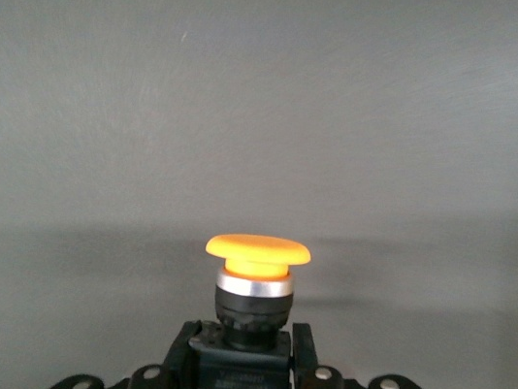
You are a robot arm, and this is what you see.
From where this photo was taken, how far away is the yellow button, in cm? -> ~12.9 centimeters
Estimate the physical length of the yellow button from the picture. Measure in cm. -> ~3.6 centimeters
